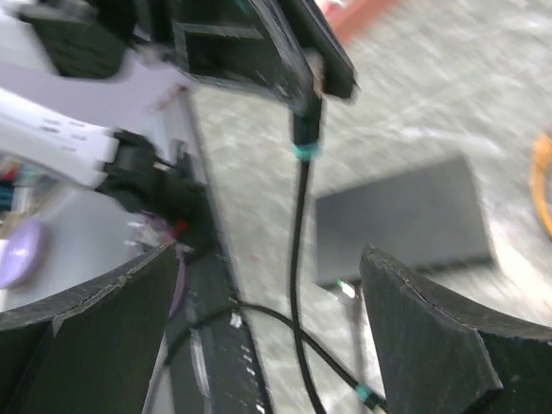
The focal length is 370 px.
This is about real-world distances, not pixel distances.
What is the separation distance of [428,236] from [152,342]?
0.267 metres

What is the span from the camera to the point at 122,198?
47.0 centimetres

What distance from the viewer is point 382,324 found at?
0.115 m

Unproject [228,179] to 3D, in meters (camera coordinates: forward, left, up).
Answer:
(0.550, 0.070, 0.040)

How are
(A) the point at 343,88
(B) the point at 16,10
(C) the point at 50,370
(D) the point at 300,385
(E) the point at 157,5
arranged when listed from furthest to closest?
(D) the point at 300,385, (B) the point at 16,10, (E) the point at 157,5, (A) the point at 343,88, (C) the point at 50,370

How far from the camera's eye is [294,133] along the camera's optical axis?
6.28 inches

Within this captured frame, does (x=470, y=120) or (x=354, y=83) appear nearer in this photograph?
(x=354, y=83)

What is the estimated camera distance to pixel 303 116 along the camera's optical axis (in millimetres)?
149

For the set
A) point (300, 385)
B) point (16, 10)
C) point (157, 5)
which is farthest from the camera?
point (300, 385)

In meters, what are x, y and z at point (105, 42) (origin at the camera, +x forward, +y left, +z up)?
(0.253, 0.116, 0.112)

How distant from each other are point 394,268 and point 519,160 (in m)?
0.291

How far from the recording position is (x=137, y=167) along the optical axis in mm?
464

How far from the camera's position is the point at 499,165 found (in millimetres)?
337

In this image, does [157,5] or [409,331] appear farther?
[157,5]

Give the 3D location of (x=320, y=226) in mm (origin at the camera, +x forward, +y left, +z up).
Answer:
(392, -47, -21)

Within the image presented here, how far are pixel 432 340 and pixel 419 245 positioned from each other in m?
0.264

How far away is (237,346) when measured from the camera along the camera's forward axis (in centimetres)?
41.9

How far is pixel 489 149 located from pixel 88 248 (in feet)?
2.182

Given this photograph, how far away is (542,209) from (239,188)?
0.356 meters

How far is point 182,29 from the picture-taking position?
17.3 centimetres

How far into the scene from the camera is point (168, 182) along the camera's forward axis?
0.517 metres

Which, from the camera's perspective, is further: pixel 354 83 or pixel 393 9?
pixel 393 9

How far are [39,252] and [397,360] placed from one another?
2.759 ft
